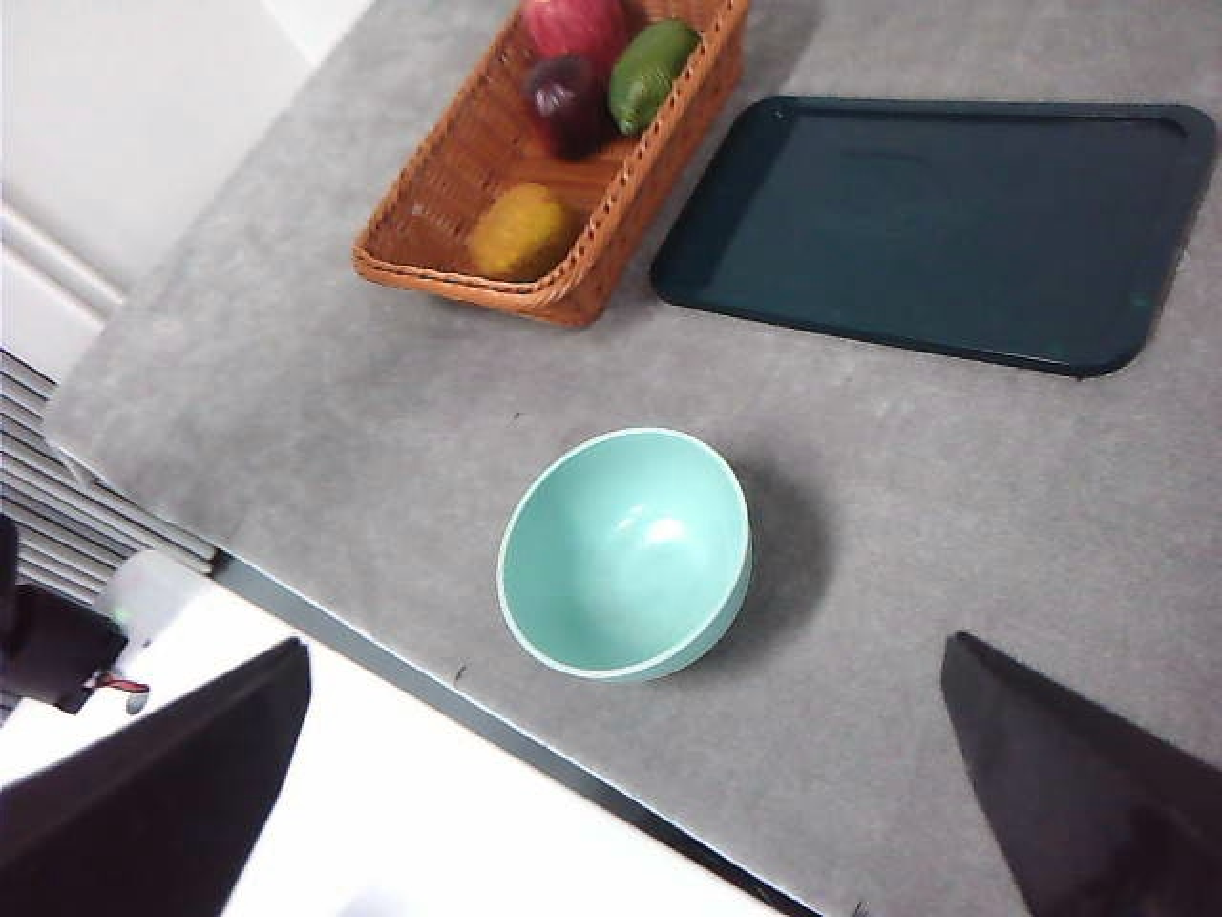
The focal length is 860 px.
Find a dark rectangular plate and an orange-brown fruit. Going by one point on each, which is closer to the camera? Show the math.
Dark rectangular plate: pixel (934, 232), depth ≈ 46.0 cm
Orange-brown fruit: pixel (520, 232), depth ≈ 52.2 cm
Depths: 46.0 < 52.2
Closer: dark rectangular plate
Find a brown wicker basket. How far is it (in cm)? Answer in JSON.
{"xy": [443, 214], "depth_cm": 60.6}
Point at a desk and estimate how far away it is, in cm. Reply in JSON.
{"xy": [287, 400], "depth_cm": 62.0}
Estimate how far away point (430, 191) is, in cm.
59.8
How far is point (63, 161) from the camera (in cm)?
130.5
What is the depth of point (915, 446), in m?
0.406
